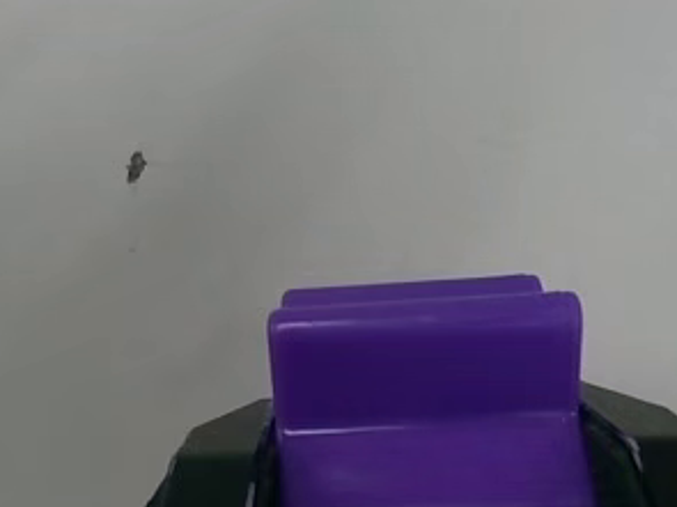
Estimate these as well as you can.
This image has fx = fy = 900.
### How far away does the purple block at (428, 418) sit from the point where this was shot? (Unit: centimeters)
About 8.5 centimeters from the camera.

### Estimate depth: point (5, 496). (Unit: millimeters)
104 millimeters or so.

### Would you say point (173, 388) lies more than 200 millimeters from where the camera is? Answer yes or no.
No.

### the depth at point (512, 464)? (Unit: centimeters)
Point (512, 464) sits about 8.1 centimeters away.

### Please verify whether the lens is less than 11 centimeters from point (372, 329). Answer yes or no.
Yes.

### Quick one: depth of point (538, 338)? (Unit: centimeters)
It's roughly 8.4 centimeters from the lens.

